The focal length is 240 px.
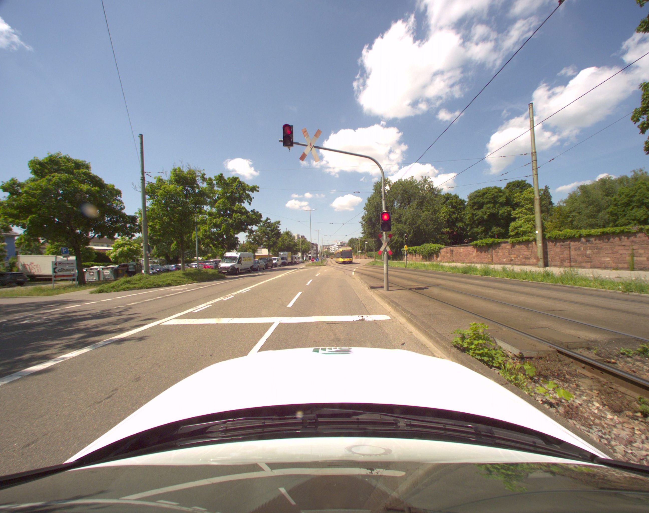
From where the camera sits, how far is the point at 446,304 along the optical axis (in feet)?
21.4

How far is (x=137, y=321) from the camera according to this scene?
618cm

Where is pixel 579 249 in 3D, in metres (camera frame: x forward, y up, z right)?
(14.03, 0.34, 14.48)

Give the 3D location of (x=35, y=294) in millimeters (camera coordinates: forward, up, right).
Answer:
(14277, -2302, -17275)

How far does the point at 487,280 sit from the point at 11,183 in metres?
28.9

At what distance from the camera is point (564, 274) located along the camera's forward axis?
9.68 metres

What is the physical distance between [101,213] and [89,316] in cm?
1765

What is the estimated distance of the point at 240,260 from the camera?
87.4ft

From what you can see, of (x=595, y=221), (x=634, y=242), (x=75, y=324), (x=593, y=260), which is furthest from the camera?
(x=595, y=221)

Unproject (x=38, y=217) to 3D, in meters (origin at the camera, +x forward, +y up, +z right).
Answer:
(15.84, 2.41, -18.97)

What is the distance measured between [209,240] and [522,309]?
32859 mm

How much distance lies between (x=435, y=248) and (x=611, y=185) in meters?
56.3

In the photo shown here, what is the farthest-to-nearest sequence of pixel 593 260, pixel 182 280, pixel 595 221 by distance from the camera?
1. pixel 595 221
2. pixel 182 280
3. pixel 593 260

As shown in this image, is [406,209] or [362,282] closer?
[362,282]

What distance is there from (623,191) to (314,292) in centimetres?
7027

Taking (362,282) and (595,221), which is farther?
(595,221)

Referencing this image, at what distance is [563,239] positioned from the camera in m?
14.9

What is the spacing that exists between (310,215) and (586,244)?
3650 centimetres

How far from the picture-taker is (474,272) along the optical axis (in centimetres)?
1405

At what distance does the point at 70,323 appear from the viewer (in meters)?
6.44

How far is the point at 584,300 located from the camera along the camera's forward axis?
20.9ft

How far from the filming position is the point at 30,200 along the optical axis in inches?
608

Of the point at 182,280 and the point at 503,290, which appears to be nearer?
the point at 503,290
